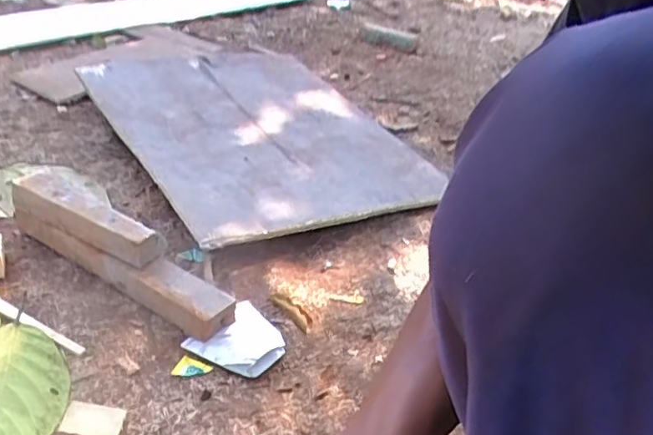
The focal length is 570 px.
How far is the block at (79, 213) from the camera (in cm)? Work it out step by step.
Edges: (11, 186), (165, 249)
Real span ≈ 21.4 cm
Span in the image = √((165 − 11)² + (249 − 186)²) = 166 px
Depth = focal length × real span / span in the image = 570 × 21.4 / 166 = 73.5 cm
